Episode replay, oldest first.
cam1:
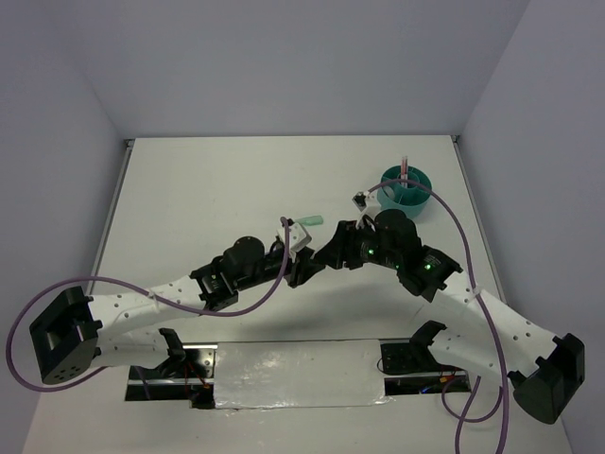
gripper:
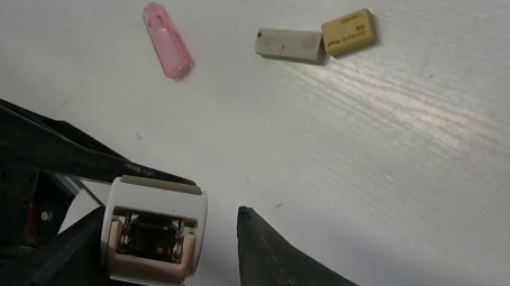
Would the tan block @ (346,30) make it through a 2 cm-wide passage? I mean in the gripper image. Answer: No.
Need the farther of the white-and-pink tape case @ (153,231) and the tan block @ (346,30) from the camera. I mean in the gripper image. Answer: The tan block.
